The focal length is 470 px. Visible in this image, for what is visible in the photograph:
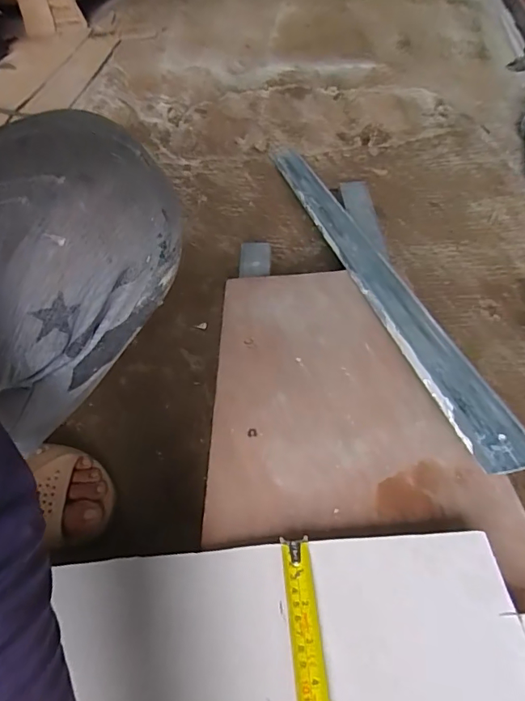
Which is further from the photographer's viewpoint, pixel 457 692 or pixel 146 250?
pixel 457 692

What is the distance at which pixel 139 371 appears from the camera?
69.4 centimetres

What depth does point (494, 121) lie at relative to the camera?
3.727 feet

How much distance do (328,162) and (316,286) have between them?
1.652ft

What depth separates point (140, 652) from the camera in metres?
0.397

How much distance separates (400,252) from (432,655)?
2.070 feet

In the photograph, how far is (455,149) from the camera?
3.395 ft

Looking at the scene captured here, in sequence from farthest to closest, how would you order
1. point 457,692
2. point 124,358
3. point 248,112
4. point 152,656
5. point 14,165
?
1. point 248,112
2. point 124,358
3. point 152,656
4. point 457,692
5. point 14,165

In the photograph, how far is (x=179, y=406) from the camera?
65.3cm

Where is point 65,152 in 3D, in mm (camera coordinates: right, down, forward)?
(-104, -105, 238)

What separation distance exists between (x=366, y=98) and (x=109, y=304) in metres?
1.108

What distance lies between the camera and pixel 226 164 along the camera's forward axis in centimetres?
103.5

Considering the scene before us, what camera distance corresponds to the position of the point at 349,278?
0.666 meters

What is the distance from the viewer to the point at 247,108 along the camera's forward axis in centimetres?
113.0

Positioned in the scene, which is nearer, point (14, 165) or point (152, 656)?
point (14, 165)

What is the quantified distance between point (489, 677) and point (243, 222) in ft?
2.471

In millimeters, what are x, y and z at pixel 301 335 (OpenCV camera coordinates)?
(49, -22, 609)

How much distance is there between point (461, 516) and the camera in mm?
452

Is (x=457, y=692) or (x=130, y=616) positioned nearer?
(x=457, y=692)

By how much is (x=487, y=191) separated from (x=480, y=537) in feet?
2.499

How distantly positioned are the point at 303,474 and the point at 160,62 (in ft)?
4.414

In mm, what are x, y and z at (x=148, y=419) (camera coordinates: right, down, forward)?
(-159, 93, 644)

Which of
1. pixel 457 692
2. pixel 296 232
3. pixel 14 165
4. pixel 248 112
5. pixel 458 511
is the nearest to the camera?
pixel 14 165
